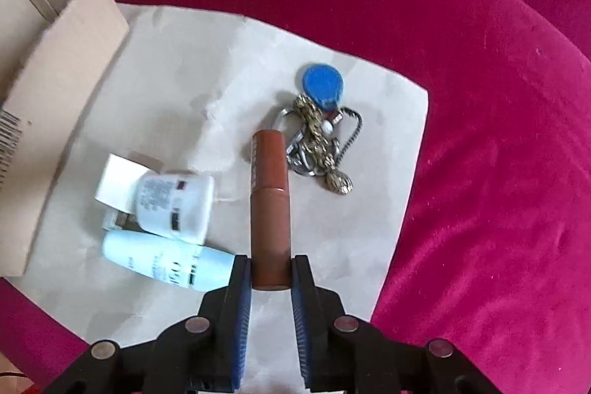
I'd like the distance from the camera to the small white carton. Measure in m. Format: JSON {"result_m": 0.167}
From the camera's point of view, is the pale blue tube @ (168,261) or the blue tag farther away? Format: JSON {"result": "blue tag"}
which is deeper the brown tube @ (270,198) or the white bottle
Format: JSON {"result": "white bottle"}
The box — depth? Measure in m. Format: JSON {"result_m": 0.148}
Grasp planning: width of the brown tube @ (270,198)? Measure in m. Format: JSON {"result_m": 0.016}
